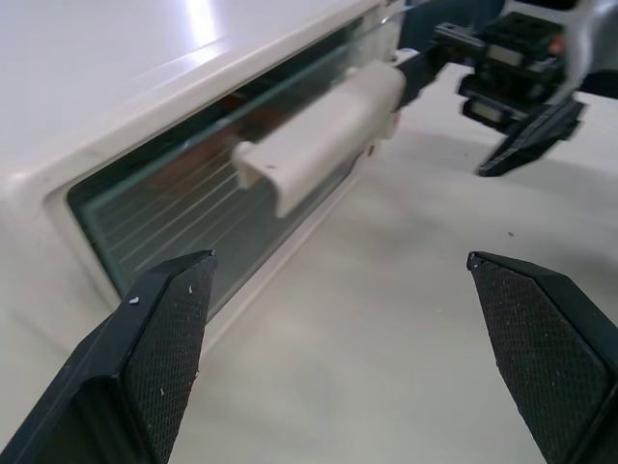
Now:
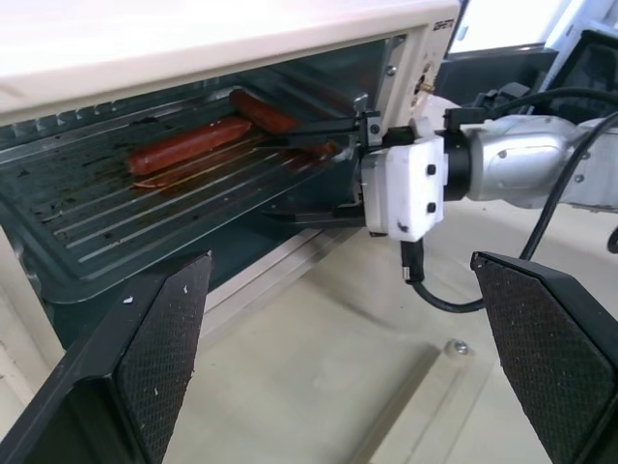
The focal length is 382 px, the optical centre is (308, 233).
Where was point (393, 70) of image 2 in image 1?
[360, 49]
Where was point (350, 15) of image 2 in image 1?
[313, 20]
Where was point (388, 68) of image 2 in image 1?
[356, 48]
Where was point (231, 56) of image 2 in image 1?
[228, 85]
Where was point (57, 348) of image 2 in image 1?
hidden
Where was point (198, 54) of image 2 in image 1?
[204, 91]
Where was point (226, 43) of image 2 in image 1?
[223, 76]
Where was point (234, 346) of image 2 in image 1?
[270, 319]
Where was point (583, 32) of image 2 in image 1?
out of view
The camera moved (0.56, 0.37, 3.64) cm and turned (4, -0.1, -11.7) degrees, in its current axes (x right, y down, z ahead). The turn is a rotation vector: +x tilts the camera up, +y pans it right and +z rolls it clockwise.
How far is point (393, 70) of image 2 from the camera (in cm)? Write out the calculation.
Same point in image 1: (360, 49)
Lens distortion: small
Corrected for the turn = (360, 49) rotated by (-4, 0.1, 11.7) degrees = (392, 94)
Parallax in y = 94 − 70 = 24 px
Pixels from centre = 94 − 233 = -139 px
Depth = (focal length × move down − pixels from centre × move ahead) / parallax = (382 × 0.37 − (-139) × 3.64) / 24 = (141.34 − (-505.96)) / 24 = 647.3 / 24 = 27.0 cm
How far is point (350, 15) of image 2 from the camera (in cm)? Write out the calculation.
Same point in image 1: (313, 20)
Lens distortion: small
Corrected for the turn = (313, 20) rotated by (-4, 0.1, 11.7) degrees = (352, 59)
Parallax in y = 59 − 15 = 44 px
Pixels from centre = 59 − 233 = -174 px
Depth = (focal length × move down − pixels from centre × move ahead) / parallax = (382 × 0.37 − (-174) × 3.64) / 44 = (141.34 − (-633.36)) / 44 = 774.7 / 44 = 17.6 cm
